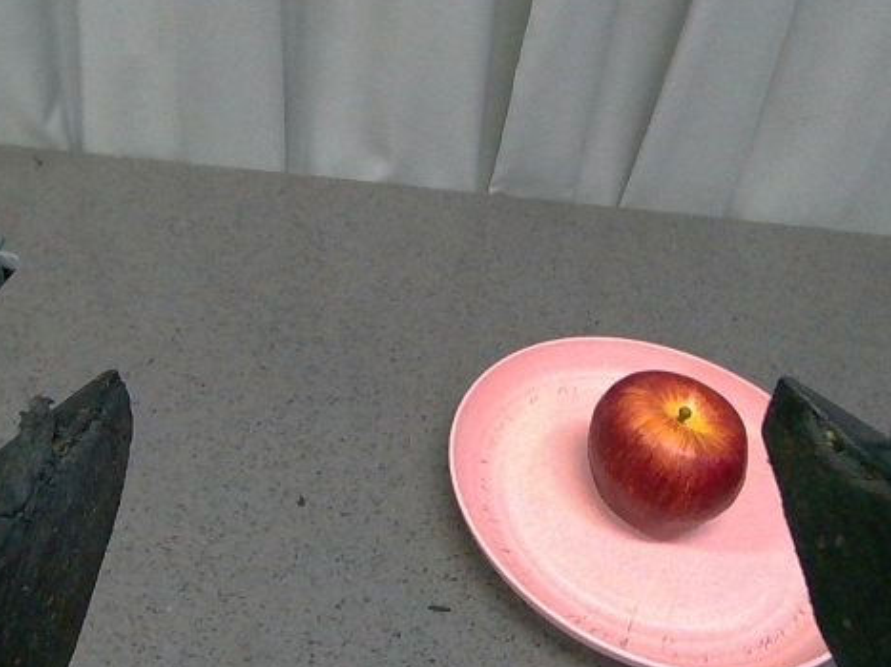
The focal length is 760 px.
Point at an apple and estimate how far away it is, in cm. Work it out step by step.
Pixel: (666, 439)
Opposite edges: (630, 376), (703, 523)
Span in the image = sqrt((703 - 630)^2 + (523 - 376)^2) = 164 px
Real span: about 8.1 cm
Distance from the camera = focal length * real span / span in the image = 760 * 8.1 / 164 = 37.5 cm
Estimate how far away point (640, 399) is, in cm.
39.9
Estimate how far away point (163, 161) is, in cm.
76.8
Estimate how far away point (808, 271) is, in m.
0.662
